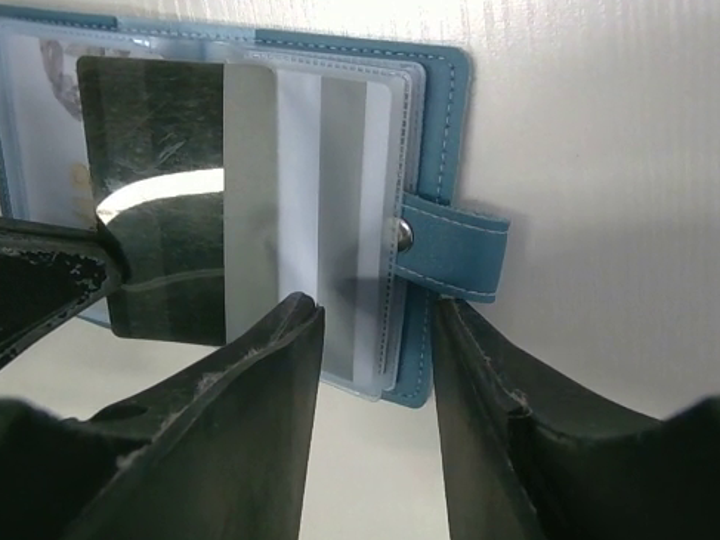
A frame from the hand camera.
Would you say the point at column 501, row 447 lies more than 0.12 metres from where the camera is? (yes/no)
no
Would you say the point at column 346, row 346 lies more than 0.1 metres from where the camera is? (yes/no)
yes
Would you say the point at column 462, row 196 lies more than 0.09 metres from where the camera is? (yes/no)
yes
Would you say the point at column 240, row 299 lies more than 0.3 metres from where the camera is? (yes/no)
no
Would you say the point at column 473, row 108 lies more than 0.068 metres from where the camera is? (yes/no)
yes
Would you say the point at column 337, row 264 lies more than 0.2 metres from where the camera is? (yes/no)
no
